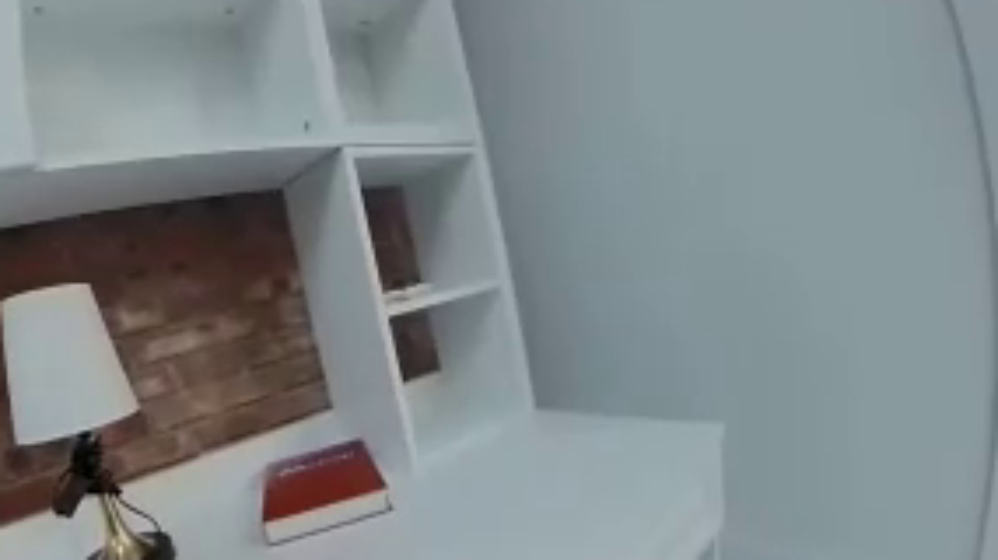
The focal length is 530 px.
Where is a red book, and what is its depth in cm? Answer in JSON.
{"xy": [334, 484], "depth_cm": 74.0}
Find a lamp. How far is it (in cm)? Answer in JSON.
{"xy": [61, 369], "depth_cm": 55.4}
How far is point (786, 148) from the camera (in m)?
0.801
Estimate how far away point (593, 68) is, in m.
1.036
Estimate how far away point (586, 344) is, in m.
1.230
